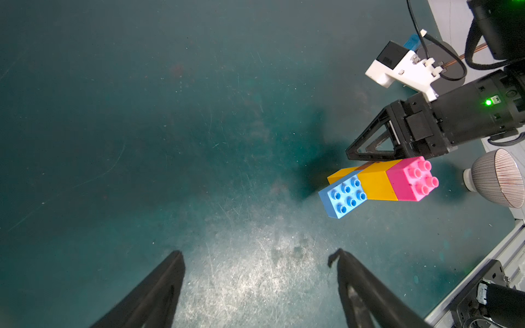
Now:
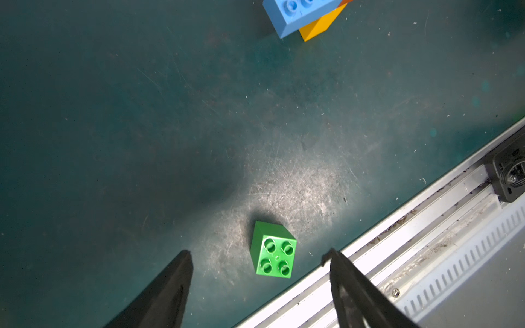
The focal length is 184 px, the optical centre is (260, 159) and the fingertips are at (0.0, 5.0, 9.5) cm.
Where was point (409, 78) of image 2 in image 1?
[400, 233]
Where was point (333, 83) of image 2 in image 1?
[352, 232]
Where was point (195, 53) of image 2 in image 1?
[262, 198]
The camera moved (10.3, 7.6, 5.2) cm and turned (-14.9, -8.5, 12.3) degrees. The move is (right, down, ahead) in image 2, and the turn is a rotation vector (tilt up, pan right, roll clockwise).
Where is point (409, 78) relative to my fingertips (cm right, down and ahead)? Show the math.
Match in image 1: (400, 233)
Lens distortion: small, but non-square pixels can throw off triangulation
Estimated depth ≈ 22.7 cm
Right of the camera ≈ 18.5 cm
Down from the camera ≈ -9.5 cm
From the fingertips = (right, down, depth) - fingertips = (18.5, -9.5, 22.7) - (0.0, 5.0, 9.5) = (18.5, -14.5, 13.2) cm
If I closed now, would that point be between the fingertips? no
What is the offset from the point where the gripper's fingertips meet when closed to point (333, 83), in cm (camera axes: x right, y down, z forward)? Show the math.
Match in image 1: (352, 232)
Lens distortion: small, but non-square pixels can throw off triangulation
Estimated depth ≈ 20.7 cm
Right of the camera ≈ 8.2 cm
Down from the camera ≈ -8.1 cm
From the fingertips = (right, down, depth) - fingertips = (8.2, -8.1, 20.7) - (0.0, 5.0, 9.5) = (8.2, -13.1, 11.2) cm
If I closed now, would that point be between the fingertips? no
